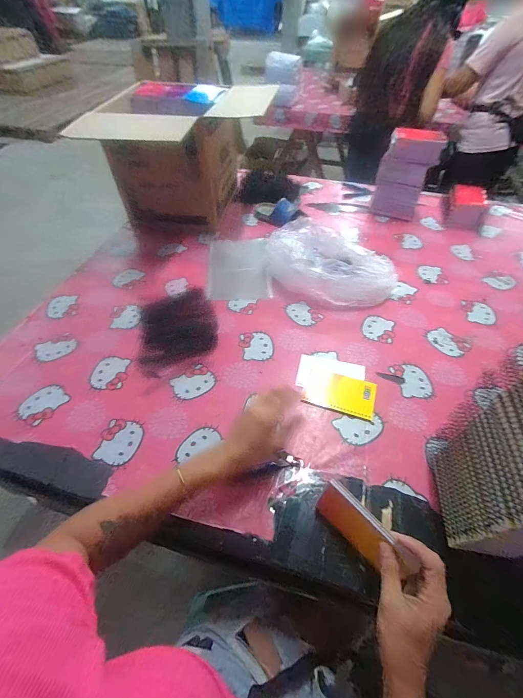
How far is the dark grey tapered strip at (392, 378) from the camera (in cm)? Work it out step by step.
Edge pixels: (377, 372), (404, 382)
Physical size ≈ 5.7 cm
Size in pixels = √((404 - 377)² + (382 - 372)²) = 29 px
Focal length ≈ 310 px
Distance from the camera = focal length · physical size / size in pixels = 310 · 5.7 / 29 = 60.9 cm
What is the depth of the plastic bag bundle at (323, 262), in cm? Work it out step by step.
Edge pixels: (267, 240), (388, 298)
Physical size ≈ 33.5 cm
Size in pixels = √((388 - 267)² + (298 - 240)²) = 134 px
Distance from the camera = focal length · physical size / size in pixels = 310 · 33.5 / 134 = 77.5 cm
